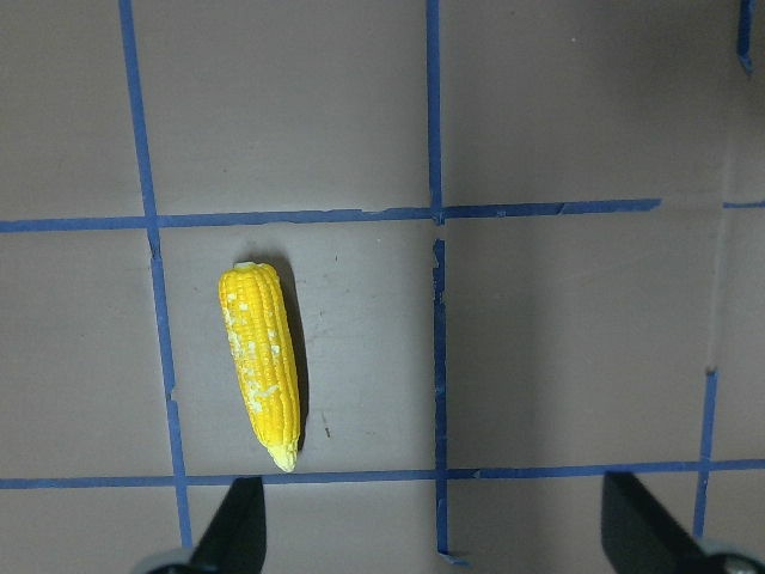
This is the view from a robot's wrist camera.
> The corn at (248, 287): still ahead of the fingertips after they advance 20 centimetres in the direction they face? True or false?
True.
> Side of the corn at (248, 287) with respect to the end effector: left or right?
left
> how far up or down should you move the gripper, in its own frame, to line up on the corn at (248, 287)? [cm] A rough figure will do. Use signs: + is down.
-3
